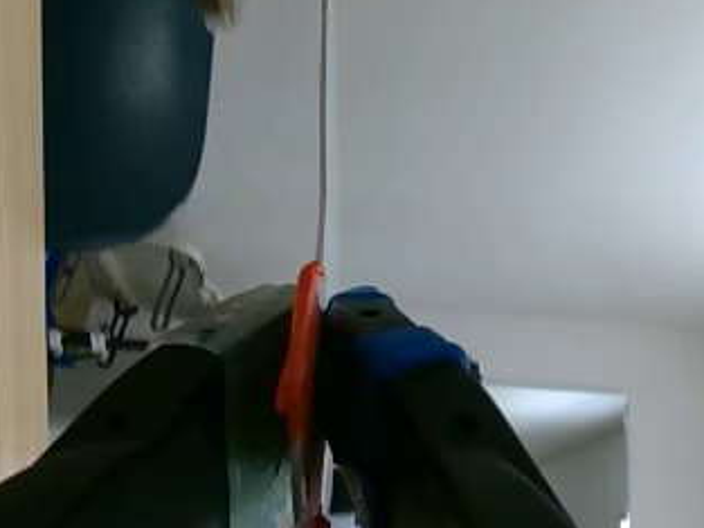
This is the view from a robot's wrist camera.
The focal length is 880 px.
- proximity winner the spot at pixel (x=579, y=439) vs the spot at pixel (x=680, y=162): The spot at pixel (x=680, y=162).
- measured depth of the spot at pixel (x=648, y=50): 1.33 m.
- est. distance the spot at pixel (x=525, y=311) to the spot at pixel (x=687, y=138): 0.89 m.
